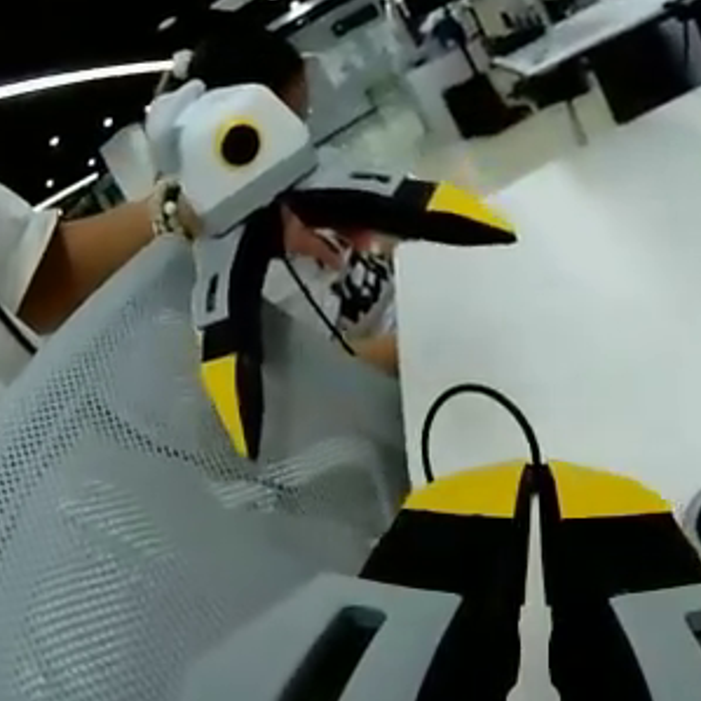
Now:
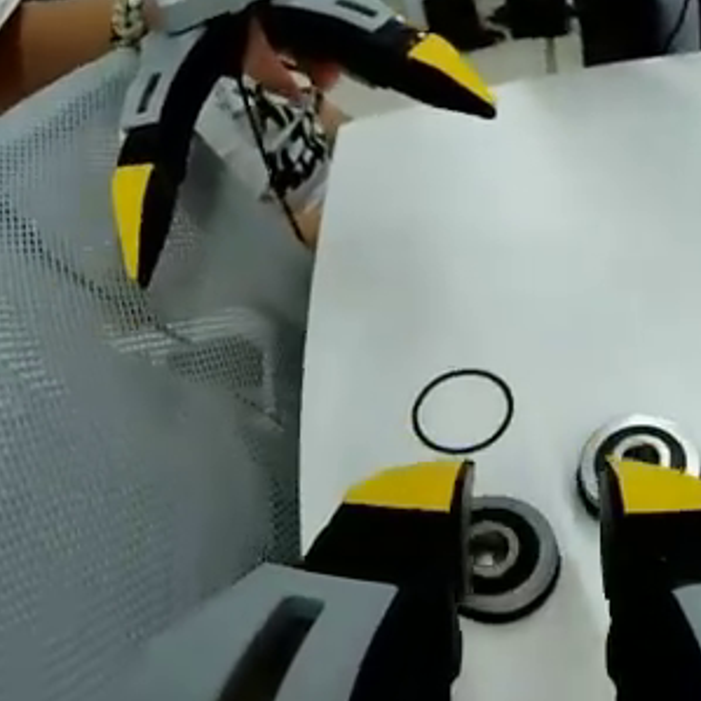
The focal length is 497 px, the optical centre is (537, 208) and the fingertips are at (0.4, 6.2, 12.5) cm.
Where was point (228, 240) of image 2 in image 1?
[313, 385]
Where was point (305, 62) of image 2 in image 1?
[340, 230]
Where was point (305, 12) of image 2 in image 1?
[327, 191]
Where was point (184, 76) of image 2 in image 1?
[238, 270]
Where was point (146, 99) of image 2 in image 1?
[211, 298]
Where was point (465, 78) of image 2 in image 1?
[483, 215]
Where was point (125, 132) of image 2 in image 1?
[200, 330]
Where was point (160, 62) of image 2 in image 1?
[214, 263]
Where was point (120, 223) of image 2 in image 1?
[220, 409]
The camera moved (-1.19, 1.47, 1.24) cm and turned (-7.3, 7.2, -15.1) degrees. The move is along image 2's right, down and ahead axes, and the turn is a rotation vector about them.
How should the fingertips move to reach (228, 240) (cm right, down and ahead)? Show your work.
In image 1: (313, 385)
Lens distortion: too large to triangulate
Depth ≈ 25.3 cm
Right of the camera ≈ -18.3 cm
Down from the camera ≈ 1.9 cm
Offset = (right, down, depth) − fingertips = (-18.3, 1.9, 25.3) − (0.4, 6.2, 12.5) = (-18.7, -4.3, 12.8) cm
Between the fingers? no
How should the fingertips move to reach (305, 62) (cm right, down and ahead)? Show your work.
In image 1: (340, 230)
Lens distortion: too large to triangulate
Depth ≈ 23.8 cm
Right of the camera ≈ -12.4 cm
Down from the camera ≈ -7.9 cm
Offset = (right, down, depth) − fingertips = (-12.4, -7.9, 23.8) − (0.4, 6.2, 12.5) = (-12.8, -14.1, 11.3) cm
Between the fingers? no
